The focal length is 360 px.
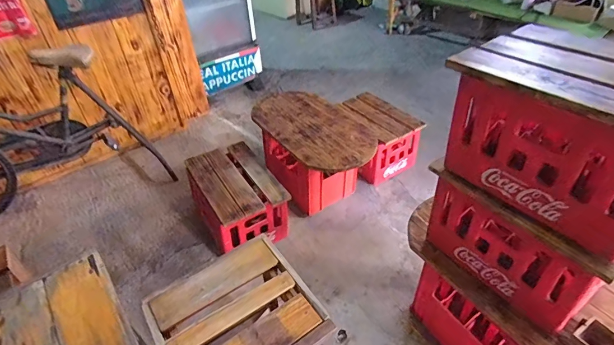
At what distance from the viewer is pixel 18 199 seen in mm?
1720

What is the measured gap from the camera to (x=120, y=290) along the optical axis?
1413mm

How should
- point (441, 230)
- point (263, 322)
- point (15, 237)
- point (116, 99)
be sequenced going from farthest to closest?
point (116, 99) > point (15, 237) > point (441, 230) > point (263, 322)

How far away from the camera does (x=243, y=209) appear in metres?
1.312

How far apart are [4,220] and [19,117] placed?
0.476 m

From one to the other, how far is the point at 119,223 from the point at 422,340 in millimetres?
1349

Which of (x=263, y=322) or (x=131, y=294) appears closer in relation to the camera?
(x=263, y=322)

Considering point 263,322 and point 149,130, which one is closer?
point 263,322

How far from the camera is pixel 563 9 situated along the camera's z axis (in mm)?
2283

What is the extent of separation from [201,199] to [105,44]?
948 millimetres

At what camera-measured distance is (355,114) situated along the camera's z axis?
1.807 m

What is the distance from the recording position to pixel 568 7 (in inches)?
88.71

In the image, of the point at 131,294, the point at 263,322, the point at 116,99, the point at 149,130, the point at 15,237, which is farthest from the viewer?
the point at 149,130

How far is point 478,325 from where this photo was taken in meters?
1.087

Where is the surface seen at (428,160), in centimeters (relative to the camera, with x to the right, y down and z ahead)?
(75.4, -7.5, 223.7)

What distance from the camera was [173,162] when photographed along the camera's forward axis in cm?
187.4

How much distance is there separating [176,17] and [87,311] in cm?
166.4

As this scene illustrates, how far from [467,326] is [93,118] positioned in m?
1.893

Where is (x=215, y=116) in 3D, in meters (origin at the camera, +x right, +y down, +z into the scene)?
(-0.585, -0.362, 2.312)

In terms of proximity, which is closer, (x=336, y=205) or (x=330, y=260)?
(x=330, y=260)

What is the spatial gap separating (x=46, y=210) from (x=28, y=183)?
225mm

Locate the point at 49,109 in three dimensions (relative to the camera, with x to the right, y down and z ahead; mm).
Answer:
(-1231, -301, 1721)

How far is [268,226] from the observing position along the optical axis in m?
1.476
